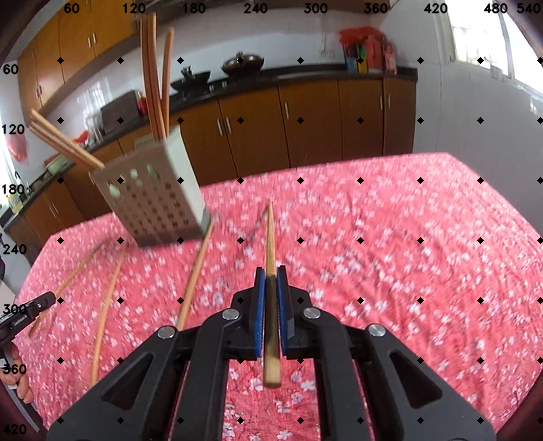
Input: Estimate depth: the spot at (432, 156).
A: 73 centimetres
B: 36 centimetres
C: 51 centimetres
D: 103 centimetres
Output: B
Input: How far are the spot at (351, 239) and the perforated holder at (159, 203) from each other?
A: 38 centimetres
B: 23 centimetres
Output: B
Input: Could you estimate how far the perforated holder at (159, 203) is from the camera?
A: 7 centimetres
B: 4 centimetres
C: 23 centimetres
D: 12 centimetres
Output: C
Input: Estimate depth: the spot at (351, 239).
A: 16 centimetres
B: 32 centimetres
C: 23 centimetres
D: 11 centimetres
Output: C
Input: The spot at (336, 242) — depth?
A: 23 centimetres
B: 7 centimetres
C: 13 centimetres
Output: A
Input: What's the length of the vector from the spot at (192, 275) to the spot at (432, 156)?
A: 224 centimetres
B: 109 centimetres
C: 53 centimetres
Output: C
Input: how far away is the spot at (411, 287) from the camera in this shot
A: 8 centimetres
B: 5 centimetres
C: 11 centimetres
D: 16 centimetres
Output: D
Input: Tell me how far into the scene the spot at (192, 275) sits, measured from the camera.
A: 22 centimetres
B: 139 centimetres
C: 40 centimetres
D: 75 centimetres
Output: A
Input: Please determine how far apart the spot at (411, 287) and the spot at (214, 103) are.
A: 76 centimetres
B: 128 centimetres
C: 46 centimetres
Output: B
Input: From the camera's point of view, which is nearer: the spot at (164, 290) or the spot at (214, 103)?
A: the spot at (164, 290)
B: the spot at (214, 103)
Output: A
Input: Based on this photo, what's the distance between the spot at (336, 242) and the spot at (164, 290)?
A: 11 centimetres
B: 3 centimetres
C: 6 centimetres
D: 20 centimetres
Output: D
